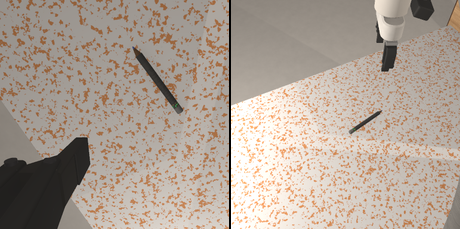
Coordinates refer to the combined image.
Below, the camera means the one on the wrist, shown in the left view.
I need to know: is the marker at (158, 81) over 20 cm from the camera?
yes
So how far away from us is pixel (73, 206) in this picture? Reply in plain English.
Relative to the camera, pixel (73, 206) sits at a depth of 132.1 cm.
Please tell me the depth of pixel (143, 131) as seen from the camera. Reply in plain English.
The range from the camera to pixel (143, 131) is 41.8 cm.
